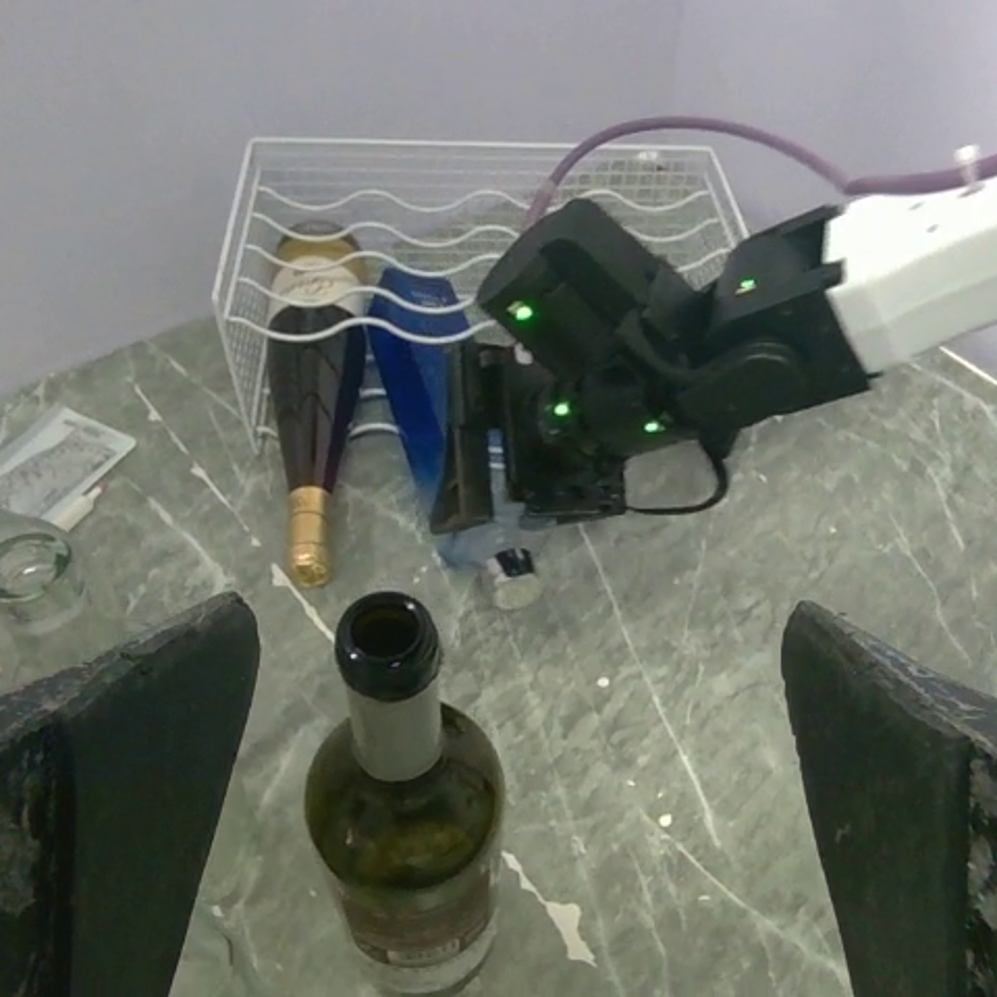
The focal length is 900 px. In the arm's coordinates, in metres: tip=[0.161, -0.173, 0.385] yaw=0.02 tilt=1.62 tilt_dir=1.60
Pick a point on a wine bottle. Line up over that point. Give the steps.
Wine bottle: at (406, 798)
Where the gripper would land: below the picture
Offset right in the picture ≈ -0.028 m
Offset up in the picture ≈ 0.039 m
Picture right, in the arm's axes = (cos(yaw), sin(yaw)) = (cos(0.02), sin(0.02)) = (1.000, 0.020)
Picture up, in the arm's axes = (-sin(yaw), cos(yaw)) = (-0.020, 1.000)
Move = offset right × picture right + offset up × picture up = -0.028 × (1.000, 0.020) + 0.039 × (-0.020, 1.000) = (-0.029, 0.038) m
New position = tip + move = (0.161, -0.173) + (-0.029, 0.038) = (0.132, -0.135) m
Distance to move = √((-0.029)² + 0.038²) = 0.048 m
Lined up before moving (within 0.02 m)? 0.048 ≥ 0.02, so no
